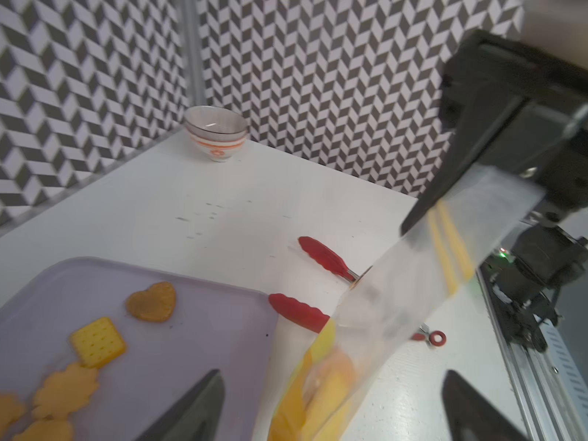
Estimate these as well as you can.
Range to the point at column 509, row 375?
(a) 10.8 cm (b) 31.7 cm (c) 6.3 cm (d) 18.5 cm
(b)
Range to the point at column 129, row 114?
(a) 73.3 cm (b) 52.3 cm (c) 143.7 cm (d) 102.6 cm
(b)
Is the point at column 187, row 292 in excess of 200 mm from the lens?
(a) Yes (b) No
(a)
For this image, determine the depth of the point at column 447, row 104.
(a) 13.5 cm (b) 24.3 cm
(a)
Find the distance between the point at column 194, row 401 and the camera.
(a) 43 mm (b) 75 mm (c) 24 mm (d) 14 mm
(b)
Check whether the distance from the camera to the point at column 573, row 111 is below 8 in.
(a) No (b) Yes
(b)
